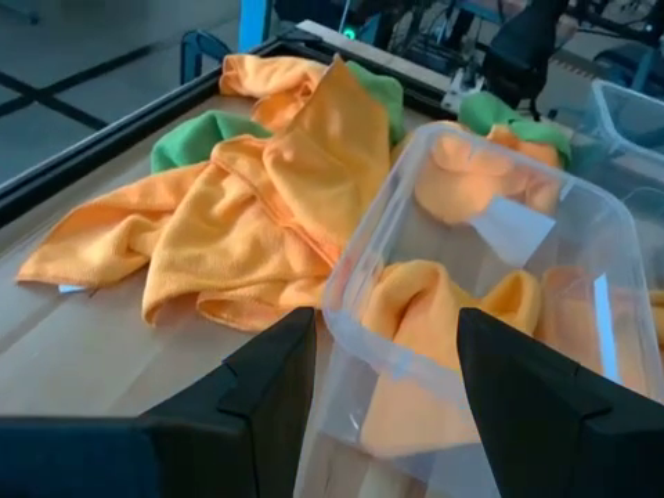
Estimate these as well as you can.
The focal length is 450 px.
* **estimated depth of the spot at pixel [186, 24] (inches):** 107.6
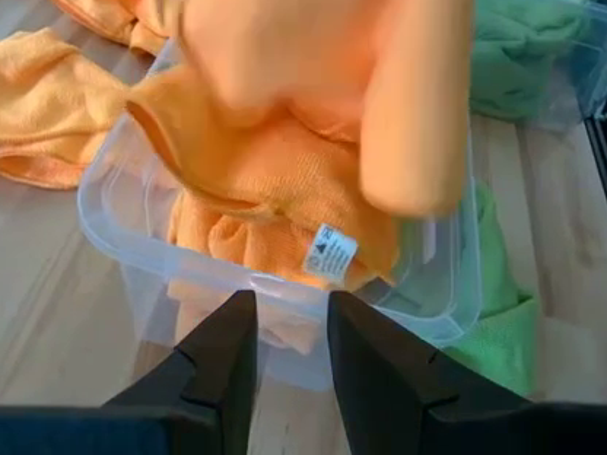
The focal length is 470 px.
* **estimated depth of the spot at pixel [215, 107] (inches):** 8.1
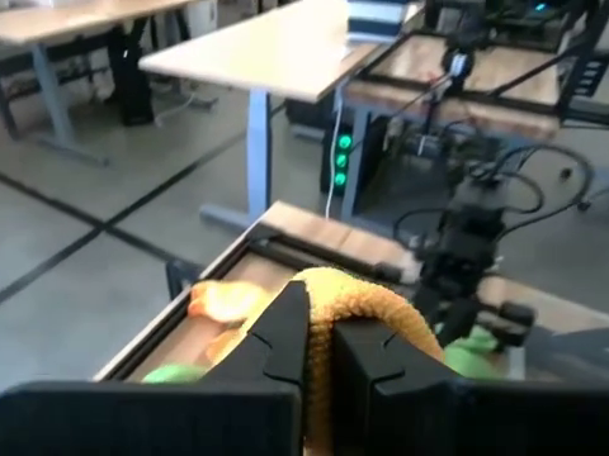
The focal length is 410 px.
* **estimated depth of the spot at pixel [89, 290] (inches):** 71.4
